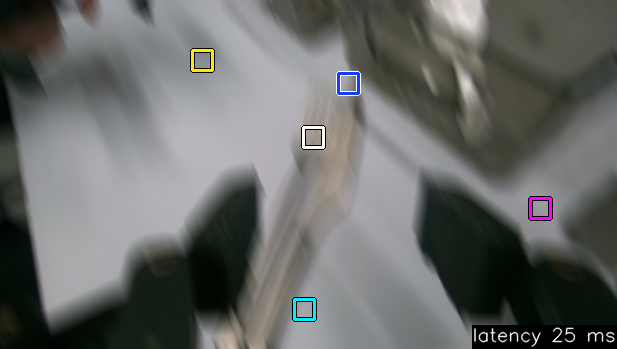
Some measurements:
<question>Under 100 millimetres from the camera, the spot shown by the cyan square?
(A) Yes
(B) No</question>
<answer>B</answer>
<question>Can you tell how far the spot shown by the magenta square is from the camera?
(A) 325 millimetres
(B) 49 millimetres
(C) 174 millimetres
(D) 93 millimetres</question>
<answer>C</answer>
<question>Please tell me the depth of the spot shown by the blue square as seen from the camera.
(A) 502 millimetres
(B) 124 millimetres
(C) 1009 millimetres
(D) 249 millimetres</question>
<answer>D</answer>
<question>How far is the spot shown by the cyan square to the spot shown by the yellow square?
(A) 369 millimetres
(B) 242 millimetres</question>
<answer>B</answer>
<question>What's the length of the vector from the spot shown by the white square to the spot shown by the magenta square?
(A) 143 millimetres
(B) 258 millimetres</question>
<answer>A</answer>
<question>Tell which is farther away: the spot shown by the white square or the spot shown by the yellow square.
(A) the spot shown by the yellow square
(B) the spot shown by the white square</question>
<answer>A</answer>
